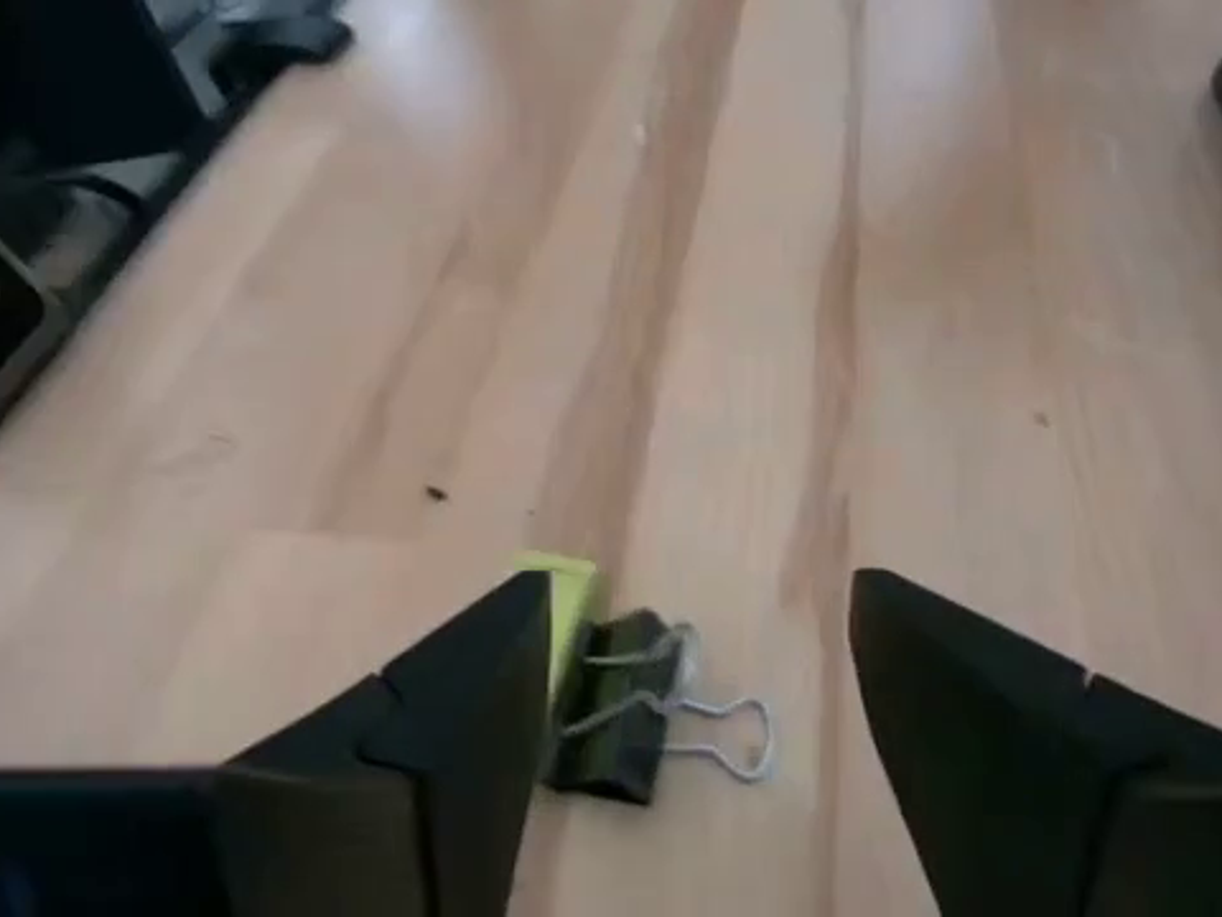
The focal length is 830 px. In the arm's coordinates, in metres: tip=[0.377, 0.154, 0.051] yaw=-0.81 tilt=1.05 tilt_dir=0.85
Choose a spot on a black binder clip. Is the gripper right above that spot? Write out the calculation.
Black binder clip: pixel (630, 683)
Where the gripper would land: (723, 753)
Error right in the picture ≈ -0.016 m
Error up in the picture ≈ 0.011 m
Picture right, in the arm's axes = (cos(yaw), sin(yaw)) = (cos(-0.81), sin(-0.81)) = (0.689, -0.724)
Picture up, in the arm's axes = (-sin(yaw), cos(yaw)) = (0.724, 0.689)
Move = error right * picture right + error up * picture up = -0.016 * (0.689, -0.724) + 0.011 * (0.724, 0.689) = (-0.003, 0.019) m
New position = tip + move = (0.377, 0.154) + (-0.003, 0.019) = (0.374, 0.173) m
Length of the move = sqrt((-0.003)^2 + 0.019^2) = 0.019 m
Lined up (within 0.02 m)? 0.019 < 0.02, so yes
